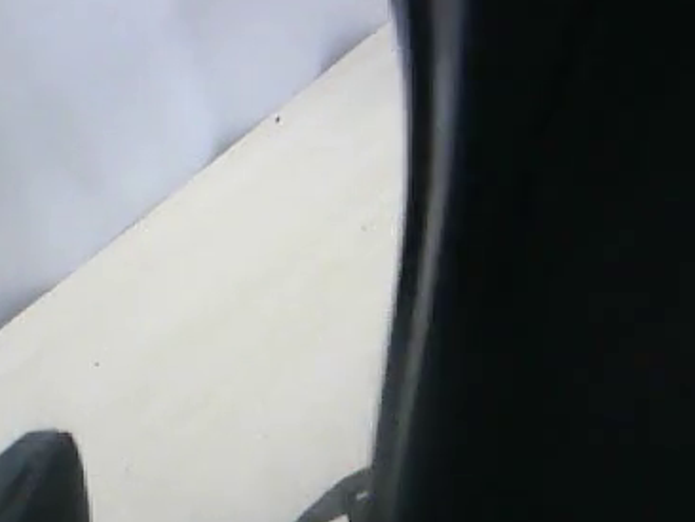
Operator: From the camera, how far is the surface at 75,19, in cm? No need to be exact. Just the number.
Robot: 59
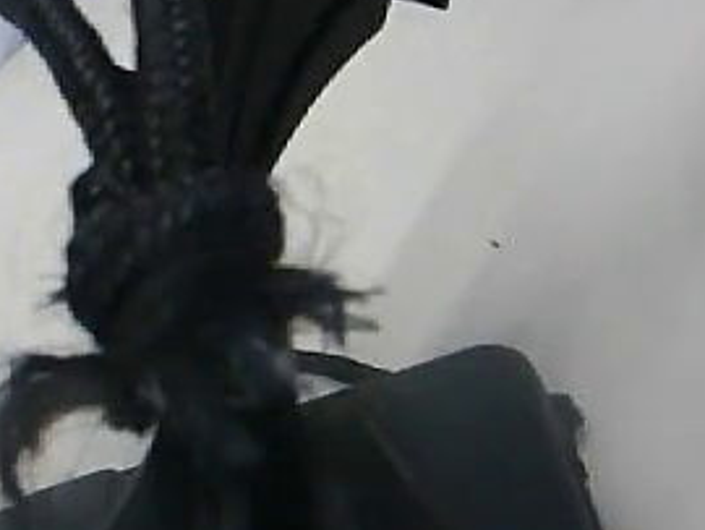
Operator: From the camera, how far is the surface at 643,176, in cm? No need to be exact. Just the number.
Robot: 48
